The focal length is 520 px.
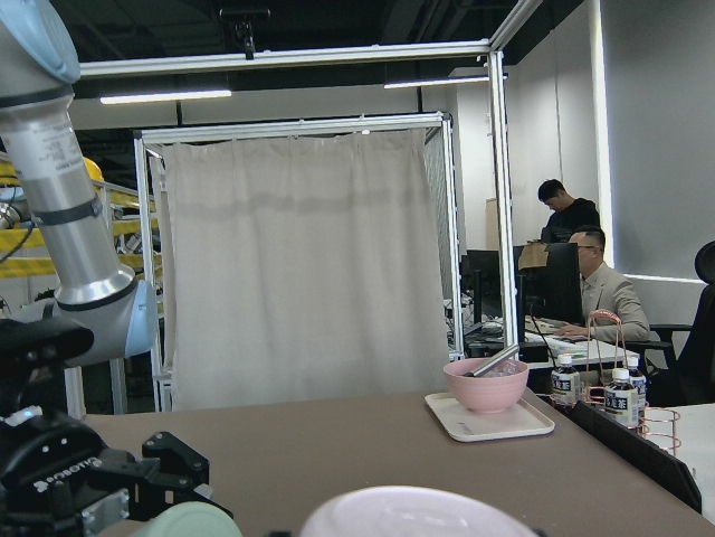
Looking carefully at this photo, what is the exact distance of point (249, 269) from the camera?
2017 millimetres

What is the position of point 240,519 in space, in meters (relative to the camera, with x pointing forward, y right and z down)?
(0.798, -0.183, 0.391)

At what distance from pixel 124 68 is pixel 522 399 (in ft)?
4.234

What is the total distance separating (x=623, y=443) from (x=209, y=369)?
59.70 inches

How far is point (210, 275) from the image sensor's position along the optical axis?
6.644ft

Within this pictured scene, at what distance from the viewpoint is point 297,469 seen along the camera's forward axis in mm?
968

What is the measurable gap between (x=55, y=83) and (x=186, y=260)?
1.423 m

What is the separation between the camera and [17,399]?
348 millimetres

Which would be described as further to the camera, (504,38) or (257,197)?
(257,197)

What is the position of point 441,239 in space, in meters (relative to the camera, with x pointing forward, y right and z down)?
(2.141, 0.344, -0.111)

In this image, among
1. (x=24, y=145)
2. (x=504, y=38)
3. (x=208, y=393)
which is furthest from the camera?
(x=208, y=393)

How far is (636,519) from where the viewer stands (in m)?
0.716

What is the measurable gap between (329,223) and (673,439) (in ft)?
4.401

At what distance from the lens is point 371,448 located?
1.048m

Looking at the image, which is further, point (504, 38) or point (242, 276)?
point (242, 276)

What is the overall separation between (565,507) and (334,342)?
52.46 inches

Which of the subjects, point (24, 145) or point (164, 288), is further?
point (164, 288)

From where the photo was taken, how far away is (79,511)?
30.6 cm

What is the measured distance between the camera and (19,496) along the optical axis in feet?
1.007

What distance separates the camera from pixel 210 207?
2.026m

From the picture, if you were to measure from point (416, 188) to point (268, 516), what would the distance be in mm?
1489

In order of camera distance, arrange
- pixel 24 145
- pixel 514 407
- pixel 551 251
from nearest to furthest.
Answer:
pixel 24 145, pixel 514 407, pixel 551 251

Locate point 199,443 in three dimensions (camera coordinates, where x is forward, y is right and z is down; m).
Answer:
(1.140, -0.352, 0.390)
